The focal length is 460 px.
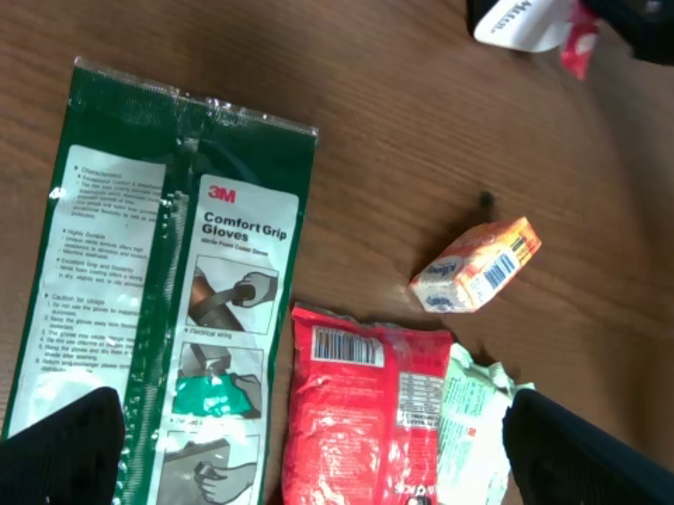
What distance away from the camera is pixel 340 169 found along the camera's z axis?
12.12 inches

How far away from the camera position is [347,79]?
316mm

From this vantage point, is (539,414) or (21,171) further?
(21,171)

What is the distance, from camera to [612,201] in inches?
16.58

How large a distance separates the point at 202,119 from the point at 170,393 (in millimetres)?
153

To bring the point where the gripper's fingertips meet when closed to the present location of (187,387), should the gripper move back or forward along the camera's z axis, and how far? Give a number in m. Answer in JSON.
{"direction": "forward", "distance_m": 0.146}

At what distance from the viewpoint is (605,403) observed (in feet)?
1.299

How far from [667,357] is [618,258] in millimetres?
107

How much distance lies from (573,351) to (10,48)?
17.40 inches

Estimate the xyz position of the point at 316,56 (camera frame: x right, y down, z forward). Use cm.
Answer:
(-1.4, -13.2, 30.7)

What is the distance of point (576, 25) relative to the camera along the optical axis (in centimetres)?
31.4

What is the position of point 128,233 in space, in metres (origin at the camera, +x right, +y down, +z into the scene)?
(-0.112, -0.010, 0.237)

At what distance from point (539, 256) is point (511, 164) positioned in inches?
3.04

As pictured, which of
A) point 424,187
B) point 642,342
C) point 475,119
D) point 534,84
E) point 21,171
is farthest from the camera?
point 642,342

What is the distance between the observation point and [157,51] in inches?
10.37

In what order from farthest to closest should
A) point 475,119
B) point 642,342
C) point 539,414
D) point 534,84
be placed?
point 642,342, point 534,84, point 475,119, point 539,414

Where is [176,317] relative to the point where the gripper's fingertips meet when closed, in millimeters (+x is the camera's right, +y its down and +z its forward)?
(-81, 1, 147)

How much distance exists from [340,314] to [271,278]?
0.057 m

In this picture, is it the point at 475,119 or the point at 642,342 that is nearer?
the point at 475,119

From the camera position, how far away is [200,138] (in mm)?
256

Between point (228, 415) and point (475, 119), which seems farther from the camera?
point (475, 119)

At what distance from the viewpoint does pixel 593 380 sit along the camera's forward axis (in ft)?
1.285

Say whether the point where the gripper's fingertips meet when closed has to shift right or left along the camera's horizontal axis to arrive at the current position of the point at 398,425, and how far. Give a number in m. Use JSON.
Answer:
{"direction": "right", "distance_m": 0.042}

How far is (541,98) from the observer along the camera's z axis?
394 mm

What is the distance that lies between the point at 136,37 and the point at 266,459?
257 mm

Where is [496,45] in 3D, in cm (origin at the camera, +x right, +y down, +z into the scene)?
(12.9, -16.9, 37.7)

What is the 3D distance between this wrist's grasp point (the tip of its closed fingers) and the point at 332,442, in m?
0.178
